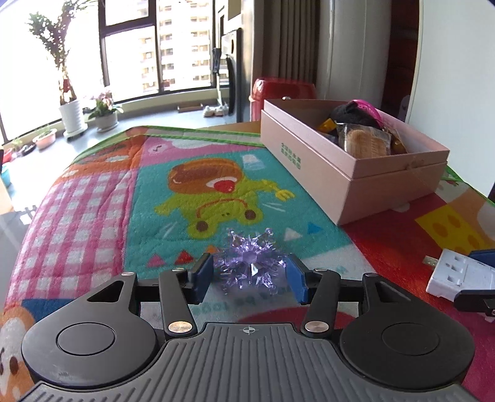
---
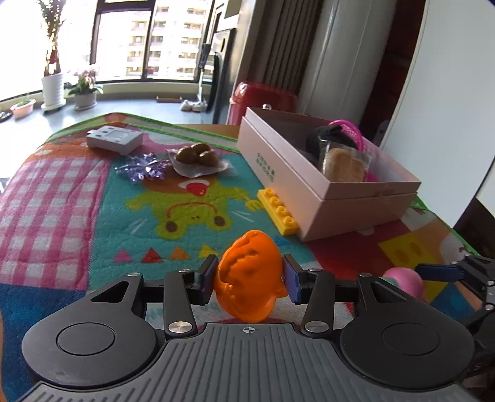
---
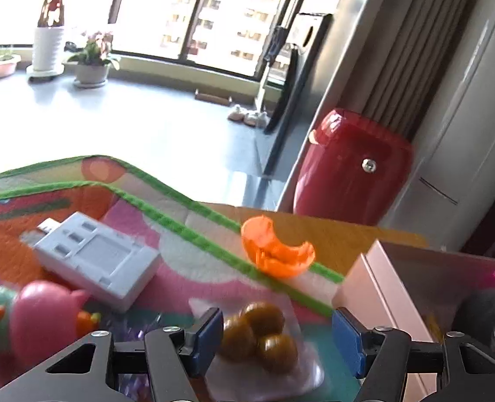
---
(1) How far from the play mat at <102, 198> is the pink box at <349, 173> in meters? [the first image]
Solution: 0.258
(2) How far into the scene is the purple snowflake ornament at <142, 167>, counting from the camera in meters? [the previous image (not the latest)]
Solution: 0.253
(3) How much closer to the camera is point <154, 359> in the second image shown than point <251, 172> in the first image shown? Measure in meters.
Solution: 0.234
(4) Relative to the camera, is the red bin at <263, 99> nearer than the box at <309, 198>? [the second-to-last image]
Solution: No
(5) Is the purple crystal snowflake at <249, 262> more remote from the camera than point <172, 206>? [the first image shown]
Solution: No
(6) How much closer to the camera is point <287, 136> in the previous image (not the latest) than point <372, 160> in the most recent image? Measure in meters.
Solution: 0.342
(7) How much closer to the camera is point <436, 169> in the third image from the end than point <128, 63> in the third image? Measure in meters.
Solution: 2.191
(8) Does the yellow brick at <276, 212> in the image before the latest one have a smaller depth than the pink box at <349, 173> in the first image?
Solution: No
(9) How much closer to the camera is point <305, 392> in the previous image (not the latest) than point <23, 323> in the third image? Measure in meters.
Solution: 0.087
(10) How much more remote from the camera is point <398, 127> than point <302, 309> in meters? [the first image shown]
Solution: 0.154
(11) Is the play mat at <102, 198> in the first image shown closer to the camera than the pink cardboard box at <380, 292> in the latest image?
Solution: No
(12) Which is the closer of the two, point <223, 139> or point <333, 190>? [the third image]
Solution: point <333, 190>
